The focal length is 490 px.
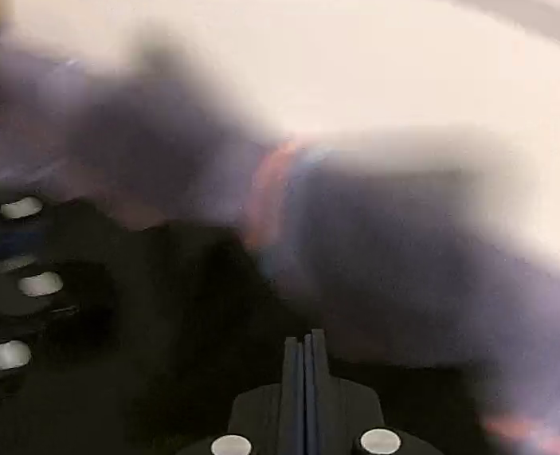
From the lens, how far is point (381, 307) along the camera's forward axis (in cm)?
20.6

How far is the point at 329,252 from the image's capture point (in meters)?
0.212

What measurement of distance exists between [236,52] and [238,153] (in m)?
0.047

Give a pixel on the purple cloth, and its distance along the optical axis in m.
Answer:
[456, 284], 0.190 m

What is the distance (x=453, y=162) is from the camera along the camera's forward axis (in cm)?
17.4

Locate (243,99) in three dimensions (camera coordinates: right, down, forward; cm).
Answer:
(-1.6, -5.7, 21.4)

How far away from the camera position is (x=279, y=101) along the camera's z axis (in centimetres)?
20.3

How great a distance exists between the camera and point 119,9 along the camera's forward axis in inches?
8.62

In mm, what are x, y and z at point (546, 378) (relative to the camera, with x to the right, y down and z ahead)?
(113, 65, 180)

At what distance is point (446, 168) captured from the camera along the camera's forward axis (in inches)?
6.99

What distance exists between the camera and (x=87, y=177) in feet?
0.896

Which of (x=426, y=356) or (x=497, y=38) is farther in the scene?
(x=426, y=356)

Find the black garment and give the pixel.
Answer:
(153, 347)

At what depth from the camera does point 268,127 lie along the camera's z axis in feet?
0.709

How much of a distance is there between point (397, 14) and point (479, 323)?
125 millimetres

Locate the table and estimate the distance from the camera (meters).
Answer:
[535, 92], 0.139 meters

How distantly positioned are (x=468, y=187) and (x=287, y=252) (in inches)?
3.36

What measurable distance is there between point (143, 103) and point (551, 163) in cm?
19.6

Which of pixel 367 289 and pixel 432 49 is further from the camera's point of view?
pixel 367 289
